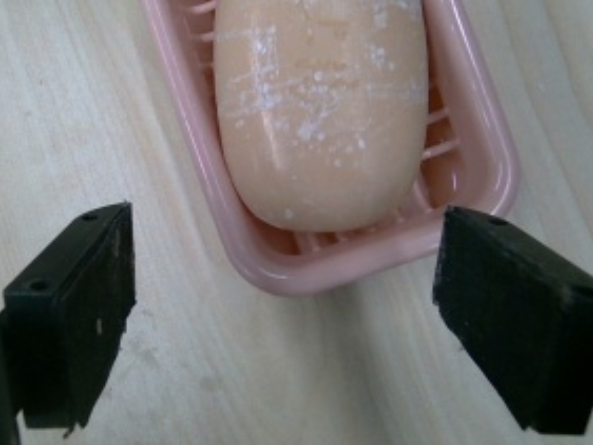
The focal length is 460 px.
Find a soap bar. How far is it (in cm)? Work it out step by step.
Location: (319, 41)
Endpoints: (216, 88), (427, 88)
Apparent span = 427 − 216 = 211 px
Actual span ≈ 5.6 cm
Distance = focal length × actual span / apparent span = 460 × 5.6 / 211 = 12.2 cm
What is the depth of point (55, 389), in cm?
6.8
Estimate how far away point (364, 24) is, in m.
0.115
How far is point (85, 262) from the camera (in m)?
0.075
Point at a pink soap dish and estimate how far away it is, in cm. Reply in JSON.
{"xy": [294, 264], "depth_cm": 12.7}
